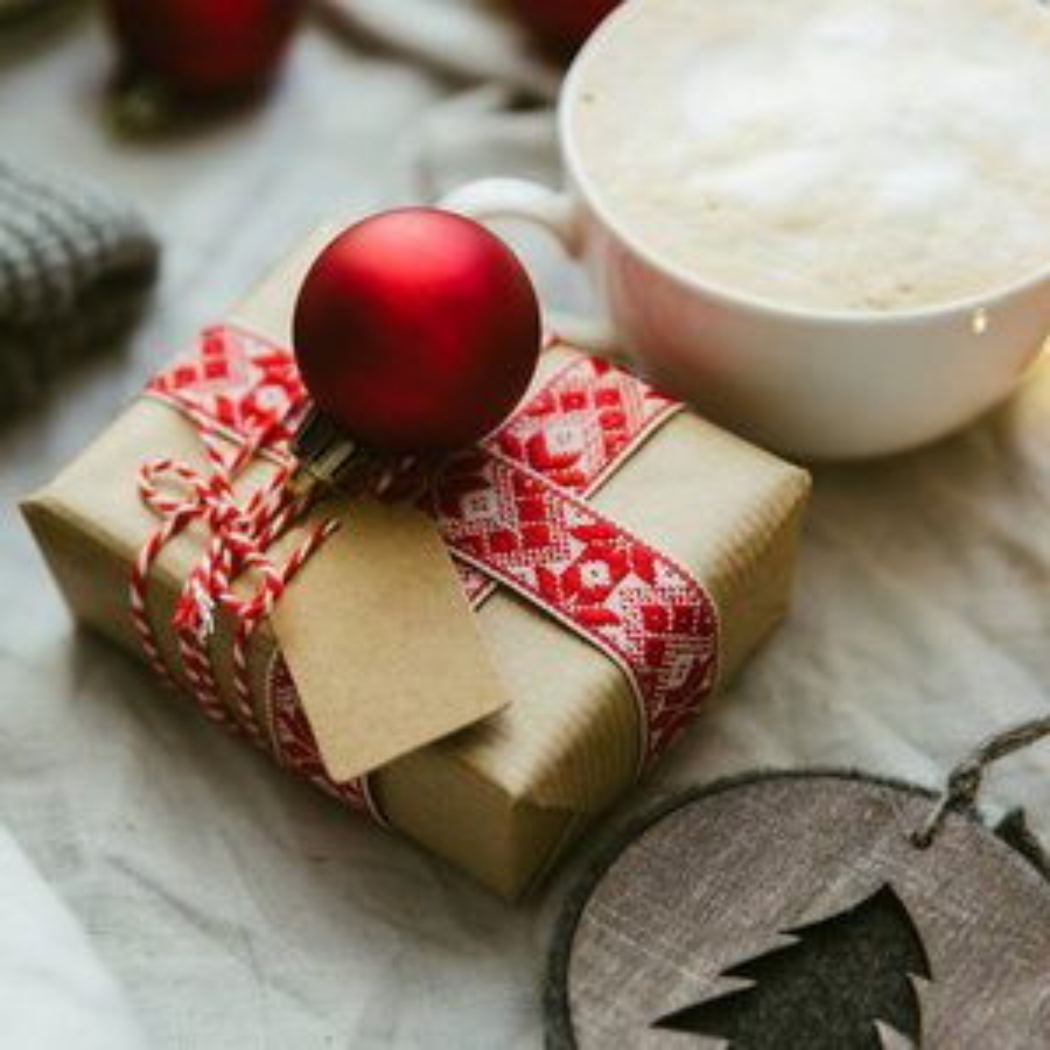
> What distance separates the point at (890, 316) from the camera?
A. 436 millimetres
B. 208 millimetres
A. 436 millimetres
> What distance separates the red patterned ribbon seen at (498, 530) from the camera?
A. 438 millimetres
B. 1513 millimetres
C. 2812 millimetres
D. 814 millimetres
A. 438 millimetres
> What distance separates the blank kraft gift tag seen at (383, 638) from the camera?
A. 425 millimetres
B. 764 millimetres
A. 425 millimetres
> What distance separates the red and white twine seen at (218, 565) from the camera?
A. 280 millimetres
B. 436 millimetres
B. 436 millimetres
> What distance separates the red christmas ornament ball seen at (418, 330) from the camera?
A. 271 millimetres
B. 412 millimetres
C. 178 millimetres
B. 412 millimetres
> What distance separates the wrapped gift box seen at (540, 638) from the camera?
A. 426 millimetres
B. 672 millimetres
A. 426 millimetres
